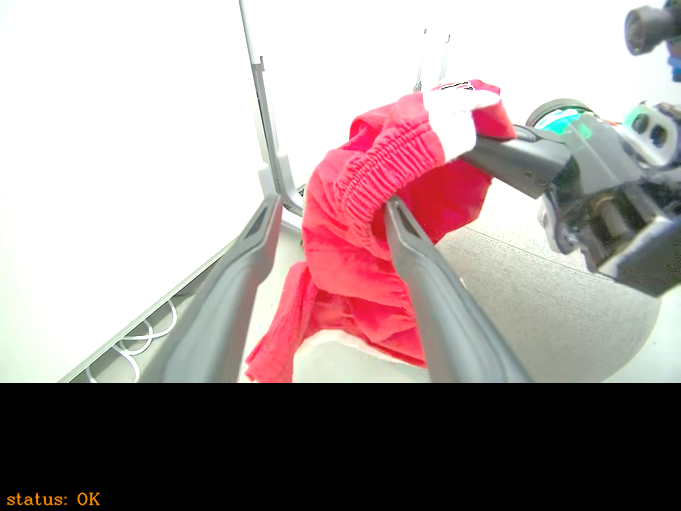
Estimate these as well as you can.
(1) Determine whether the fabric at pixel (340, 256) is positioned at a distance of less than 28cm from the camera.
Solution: Yep.
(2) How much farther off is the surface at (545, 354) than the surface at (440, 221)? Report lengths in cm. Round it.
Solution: About 18cm.
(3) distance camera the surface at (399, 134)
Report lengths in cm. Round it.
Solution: About 10cm.
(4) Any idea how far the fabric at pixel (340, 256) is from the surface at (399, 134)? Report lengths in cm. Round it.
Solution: About 7cm.
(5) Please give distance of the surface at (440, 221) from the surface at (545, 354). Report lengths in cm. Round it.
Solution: About 35cm.
